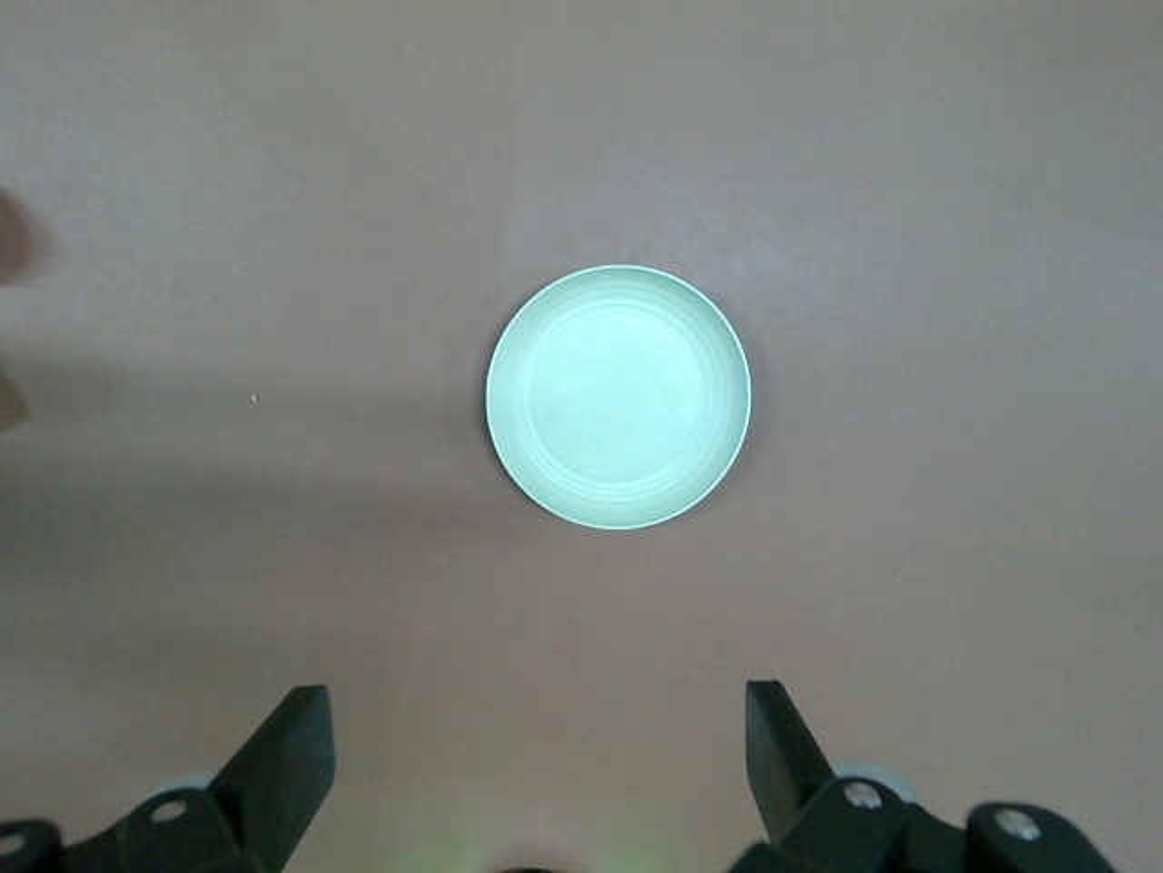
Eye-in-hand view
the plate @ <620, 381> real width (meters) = 0.22
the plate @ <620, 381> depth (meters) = 0.61
